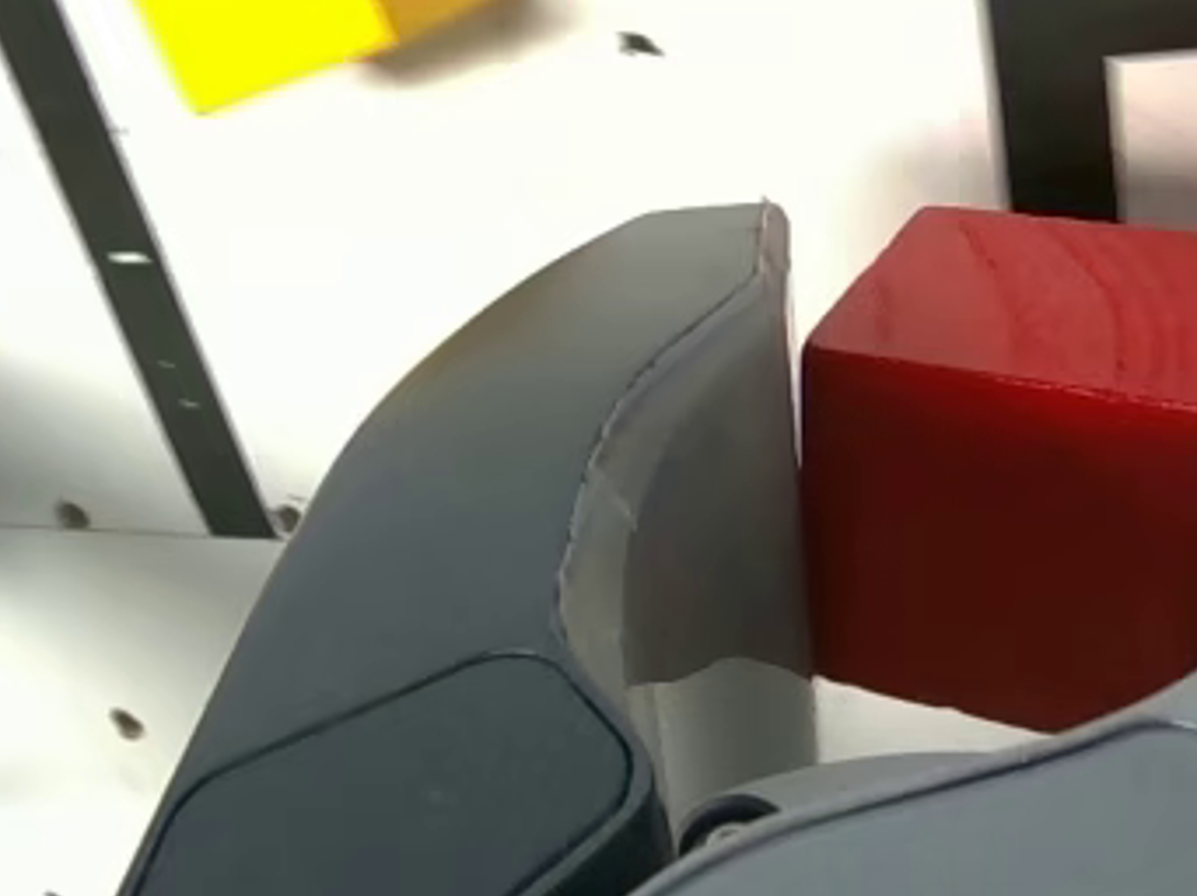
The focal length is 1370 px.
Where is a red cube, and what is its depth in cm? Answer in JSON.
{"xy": [1013, 386], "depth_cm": 12.0}
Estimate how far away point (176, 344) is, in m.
0.28
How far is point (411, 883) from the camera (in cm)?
6.5
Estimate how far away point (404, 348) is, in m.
0.27
